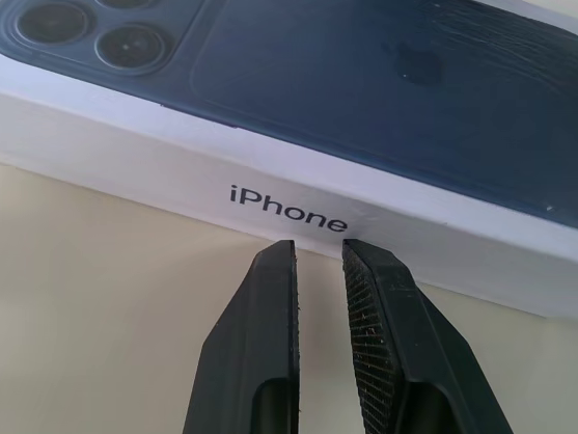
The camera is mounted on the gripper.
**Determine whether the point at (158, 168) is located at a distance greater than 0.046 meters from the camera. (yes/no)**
Yes

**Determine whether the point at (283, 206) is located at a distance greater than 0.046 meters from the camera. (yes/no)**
Yes

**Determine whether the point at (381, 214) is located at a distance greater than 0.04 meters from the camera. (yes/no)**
Yes

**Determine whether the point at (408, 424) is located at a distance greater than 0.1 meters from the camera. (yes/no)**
No

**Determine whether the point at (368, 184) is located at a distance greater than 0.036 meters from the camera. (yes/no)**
Yes

